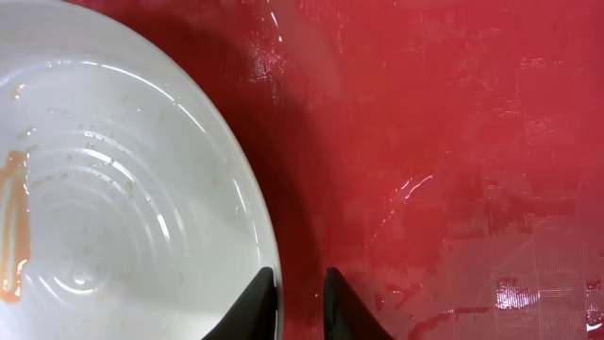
(1) Please tell me the depth of the surface at <438, 168> as seen from the camera. (in mm) No need to be exact. Spell it out.
Solution: Ninety-eight millimetres
(2) Which one's nearer, the surface at <110, 263> or the surface at <517, 210>?
Solution: The surface at <517, 210>
(3) Range to the surface at <198, 237> in mm? No need to be exact. Spell it out.
Solution: One hundred nine millimetres
(4) Tell me the distance from the viewpoint to the surface at <253, 168>. (in mm) No need to be exact. Spell it out.
Solution: One hundred eight millimetres
